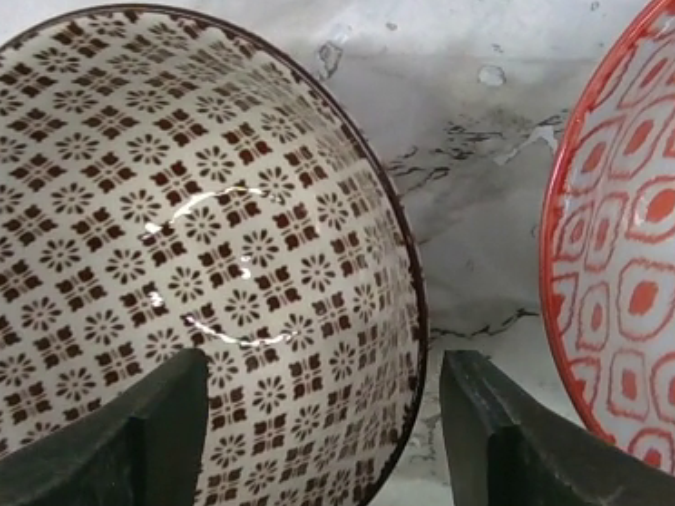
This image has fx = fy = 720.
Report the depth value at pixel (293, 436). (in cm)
17 centimeters

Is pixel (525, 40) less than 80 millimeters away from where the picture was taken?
no

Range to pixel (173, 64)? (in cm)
15 centimeters

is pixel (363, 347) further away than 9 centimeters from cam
yes

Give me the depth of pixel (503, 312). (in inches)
7 inches

